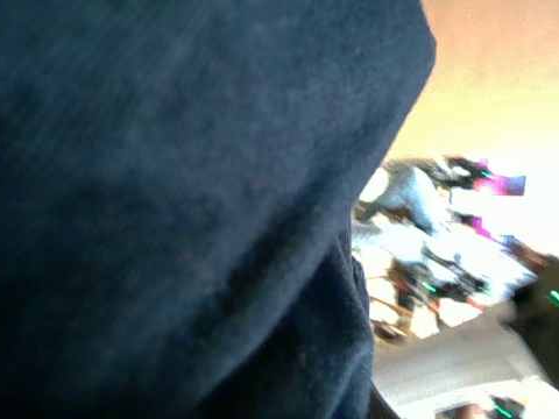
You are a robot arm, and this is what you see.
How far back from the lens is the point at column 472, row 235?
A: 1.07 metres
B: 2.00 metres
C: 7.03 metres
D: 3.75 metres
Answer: B: 2.00 metres
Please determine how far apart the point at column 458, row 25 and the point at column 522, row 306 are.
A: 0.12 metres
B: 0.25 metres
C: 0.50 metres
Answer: C: 0.50 metres
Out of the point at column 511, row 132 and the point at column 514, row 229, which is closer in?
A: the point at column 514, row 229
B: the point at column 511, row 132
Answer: B: the point at column 511, row 132
